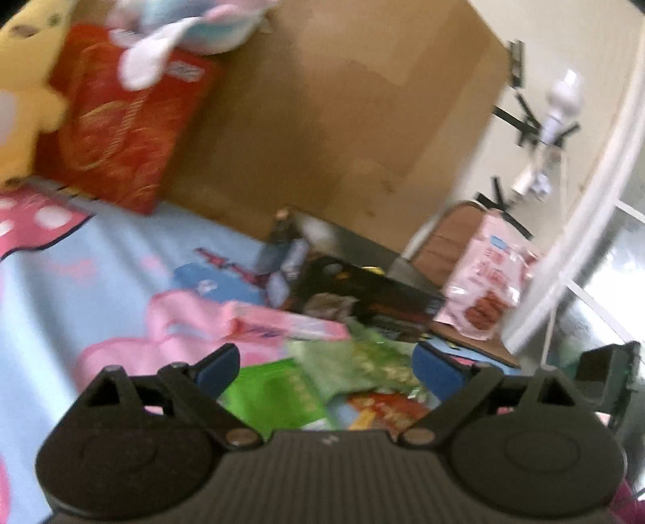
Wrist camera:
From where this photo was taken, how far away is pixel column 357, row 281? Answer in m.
0.267

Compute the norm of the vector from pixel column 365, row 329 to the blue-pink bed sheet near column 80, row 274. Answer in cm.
26.8

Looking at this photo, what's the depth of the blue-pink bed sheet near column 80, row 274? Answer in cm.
16.9

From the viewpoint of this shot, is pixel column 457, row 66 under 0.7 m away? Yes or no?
yes

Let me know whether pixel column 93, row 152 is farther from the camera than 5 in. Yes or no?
yes

